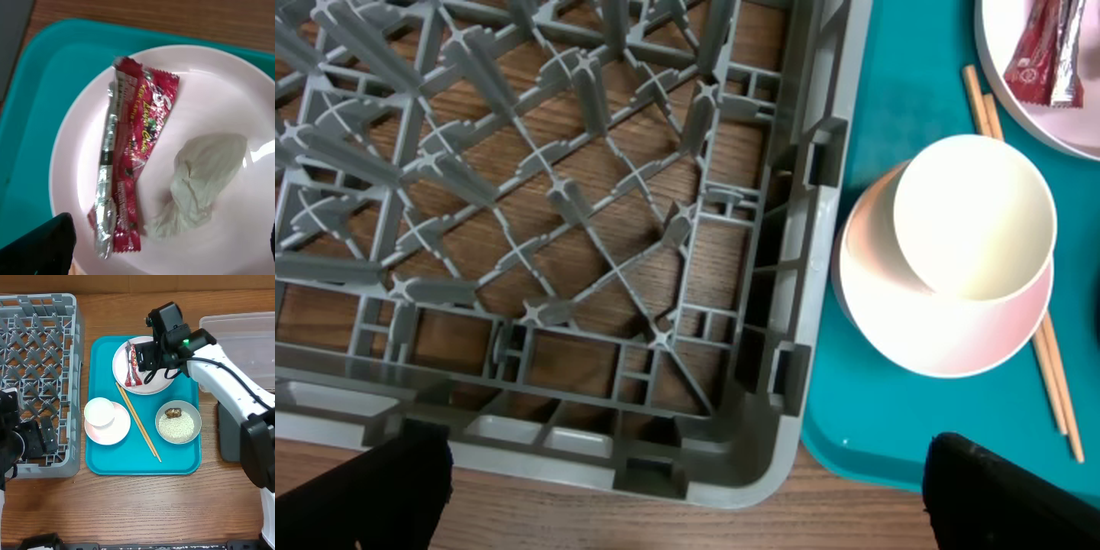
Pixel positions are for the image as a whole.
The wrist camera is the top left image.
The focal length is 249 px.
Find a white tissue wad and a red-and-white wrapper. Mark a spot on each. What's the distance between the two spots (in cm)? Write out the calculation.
White tissue wad: pixel (201, 183), depth ≈ 17.8 cm
Red-and-white wrapper: pixel (127, 153), depth ≈ 18.0 cm
Difference across the image ≈ 5.8 cm
Depth difference = 18.0 − 17.8 = 0.2 cm
Distance = √(difference across the image² + depth difference²) = √(5.8² + 0.2²) = 5.8 cm
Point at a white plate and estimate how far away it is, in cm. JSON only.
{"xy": [258, 115], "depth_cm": 16.8}
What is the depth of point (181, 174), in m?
0.18
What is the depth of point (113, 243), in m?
0.17
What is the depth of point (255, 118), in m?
0.17
